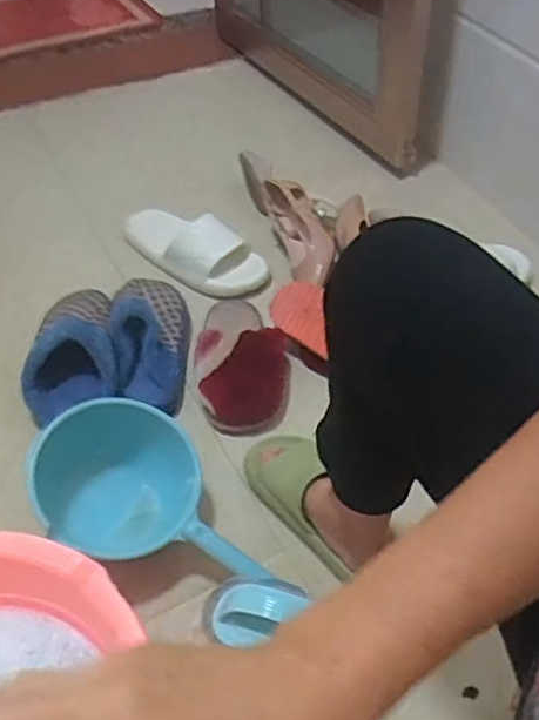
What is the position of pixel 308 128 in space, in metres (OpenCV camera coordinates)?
(0.086, -0.491, 1.479)

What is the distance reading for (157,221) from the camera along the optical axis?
1.208m

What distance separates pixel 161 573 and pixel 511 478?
615mm

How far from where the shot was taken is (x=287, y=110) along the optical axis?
5.093 feet

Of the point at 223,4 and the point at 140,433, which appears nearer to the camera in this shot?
the point at 140,433

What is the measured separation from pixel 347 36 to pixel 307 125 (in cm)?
19.4

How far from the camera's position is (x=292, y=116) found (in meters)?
1.521

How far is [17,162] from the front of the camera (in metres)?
1.416

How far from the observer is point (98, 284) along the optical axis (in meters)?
1.198

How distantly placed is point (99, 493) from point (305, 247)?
1.794 feet

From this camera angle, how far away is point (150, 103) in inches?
63.44

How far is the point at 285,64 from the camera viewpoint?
1596 mm

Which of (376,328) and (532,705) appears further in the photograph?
(376,328)

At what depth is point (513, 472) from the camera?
295 mm

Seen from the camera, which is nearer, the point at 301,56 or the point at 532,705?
the point at 532,705

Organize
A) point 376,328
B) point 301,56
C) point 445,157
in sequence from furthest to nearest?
point 301,56
point 445,157
point 376,328

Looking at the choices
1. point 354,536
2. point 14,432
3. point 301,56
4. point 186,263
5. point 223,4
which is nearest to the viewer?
point 354,536

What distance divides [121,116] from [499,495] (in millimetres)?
1489

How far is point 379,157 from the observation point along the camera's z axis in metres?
1.426

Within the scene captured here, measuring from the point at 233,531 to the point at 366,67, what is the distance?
969mm

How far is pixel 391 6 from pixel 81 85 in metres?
0.957

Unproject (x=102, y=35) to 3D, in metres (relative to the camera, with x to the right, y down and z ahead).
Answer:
(-0.405, -0.802, 1.794)

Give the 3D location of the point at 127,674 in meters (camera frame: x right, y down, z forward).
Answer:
(-0.049, 0.109, 0.243)
